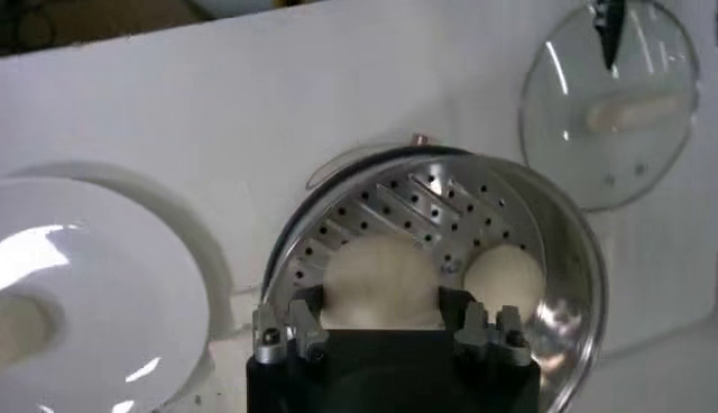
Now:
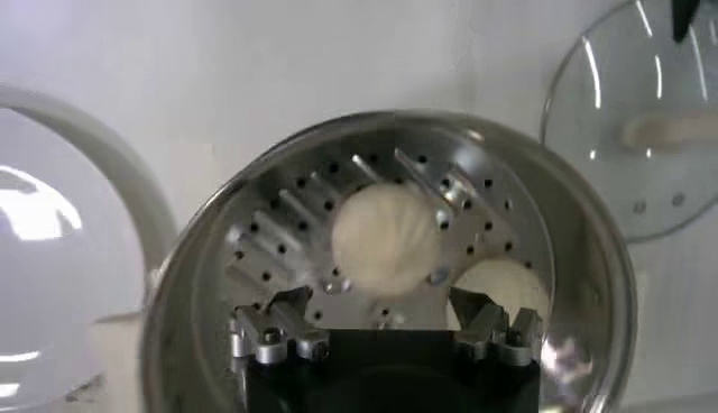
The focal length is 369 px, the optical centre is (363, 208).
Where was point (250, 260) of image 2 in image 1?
[308, 277]
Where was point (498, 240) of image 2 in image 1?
[497, 231]
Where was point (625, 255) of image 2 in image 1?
[592, 235]
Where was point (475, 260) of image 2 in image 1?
[480, 252]
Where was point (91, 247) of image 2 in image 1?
[157, 282]
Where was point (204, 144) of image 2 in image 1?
[239, 181]
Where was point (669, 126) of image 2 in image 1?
[624, 110]
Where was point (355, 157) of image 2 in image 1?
[378, 186]
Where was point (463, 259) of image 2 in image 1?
[471, 252]
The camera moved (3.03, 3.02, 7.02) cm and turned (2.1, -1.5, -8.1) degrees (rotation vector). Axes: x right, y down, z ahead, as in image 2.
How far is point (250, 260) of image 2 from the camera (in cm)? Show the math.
Match in image 1: (308, 277)
Lens distortion: small
Without the rotation = (308, 277) rotated by (-2.1, 1.5, 8.1) degrees = (307, 283)
Parallax in x = 307 - 250 = 57 px
Pixels from centre = 307 - 363 = -56 px
Depth = (focal length * move right - pixels from centre * move ahead) / parallax = (369 * 3.03 - (-56) * 7.02) / 57 = (1118.07 - (-393.12)) / 57 = 1511.19 / 57 = 26.5 cm
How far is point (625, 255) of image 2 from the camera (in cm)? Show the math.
Match in image 1: (592, 235)
Lens distortion: small
Without the rotation = (592, 235) rotated by (-2.1, 1.5, 8.1) degrees = (600, 283)
Parallax in y = 283 - 255 = 28 px
Pixels from centre = 283 - 208 = 75 px
Depth = (focal length * move down - pixels from centre * move ahead) / parallax = (369 * 3.02 - 75 * 7.02) / 28 = (1114.38 - 526.5) / 28 = 587.88 / 28 = 21.0 cm
